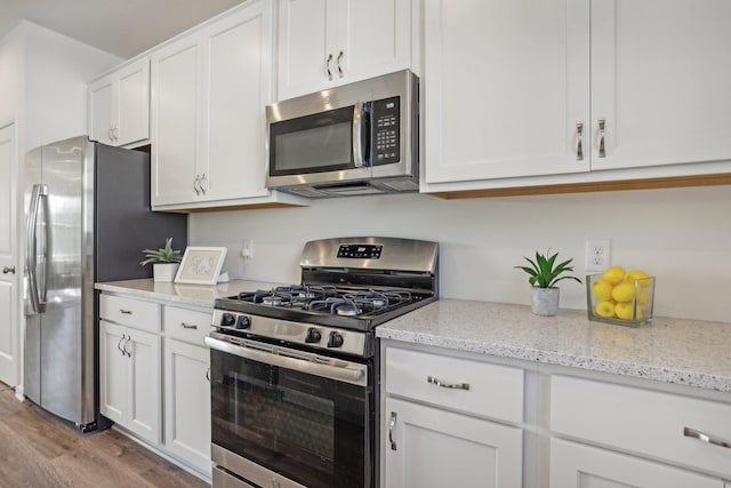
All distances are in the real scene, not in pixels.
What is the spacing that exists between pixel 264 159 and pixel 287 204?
0.26m

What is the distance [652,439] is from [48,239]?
3.07 meters

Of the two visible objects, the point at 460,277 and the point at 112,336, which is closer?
the point at 460,277

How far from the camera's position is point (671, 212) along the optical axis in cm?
133

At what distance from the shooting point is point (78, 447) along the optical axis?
2.12m

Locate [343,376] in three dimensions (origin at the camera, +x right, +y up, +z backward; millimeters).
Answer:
(-72, -426, -1217)

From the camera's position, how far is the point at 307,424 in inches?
52.8

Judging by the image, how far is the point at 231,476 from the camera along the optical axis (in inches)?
61.4

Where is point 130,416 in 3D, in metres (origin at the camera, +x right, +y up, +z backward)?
(-1.28, -0.94, -2.06)

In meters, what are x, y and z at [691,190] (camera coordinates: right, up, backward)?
(1.12, 0.18, -1.30)

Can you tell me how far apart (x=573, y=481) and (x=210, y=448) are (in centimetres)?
143

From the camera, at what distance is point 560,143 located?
4.04 ft

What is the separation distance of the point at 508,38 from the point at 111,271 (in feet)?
7.99

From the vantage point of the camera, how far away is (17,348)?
9.12 feet

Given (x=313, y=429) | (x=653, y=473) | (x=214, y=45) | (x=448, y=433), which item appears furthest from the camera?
(x=214, y=45)

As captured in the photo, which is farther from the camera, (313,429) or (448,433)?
(313,429)

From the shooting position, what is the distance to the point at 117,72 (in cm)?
267

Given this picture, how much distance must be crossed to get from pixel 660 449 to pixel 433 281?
3.17ft

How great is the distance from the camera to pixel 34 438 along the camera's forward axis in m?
2.22

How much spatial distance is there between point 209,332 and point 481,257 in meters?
1.26

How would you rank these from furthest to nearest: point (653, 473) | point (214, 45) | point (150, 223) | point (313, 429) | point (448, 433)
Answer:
point (150, 223) > point (214, 45) > point (313, 429) > point (448, 433) > point (653, 473)

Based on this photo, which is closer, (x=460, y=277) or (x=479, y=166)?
(x=479, y=166)

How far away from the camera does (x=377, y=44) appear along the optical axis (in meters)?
1.59
